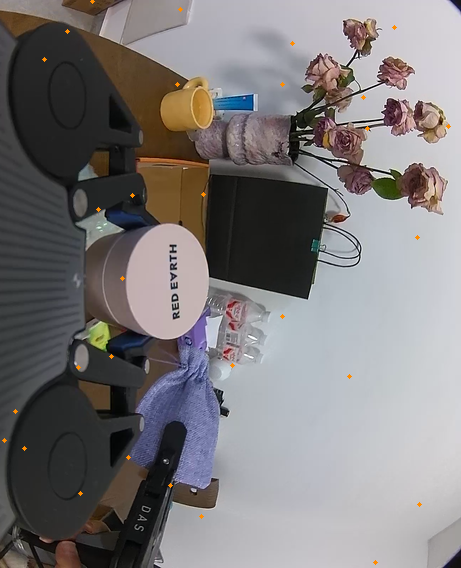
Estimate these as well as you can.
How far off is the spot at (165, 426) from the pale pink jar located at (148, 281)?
Just about 0.158m.
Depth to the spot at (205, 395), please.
The camera is 0.243m from the spot at (205, 395).
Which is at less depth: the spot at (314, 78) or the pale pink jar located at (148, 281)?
The closer one is the pale pink jar located at (148, 281).
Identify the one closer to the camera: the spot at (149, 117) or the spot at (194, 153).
The spot at (149, 117) is nearer the lens.
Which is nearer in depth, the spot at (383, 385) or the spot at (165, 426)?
It's the spot at (165, 426).
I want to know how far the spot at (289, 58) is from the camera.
Maybe 0.518m.
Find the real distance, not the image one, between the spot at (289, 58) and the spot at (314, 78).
Looks like 0.327m.
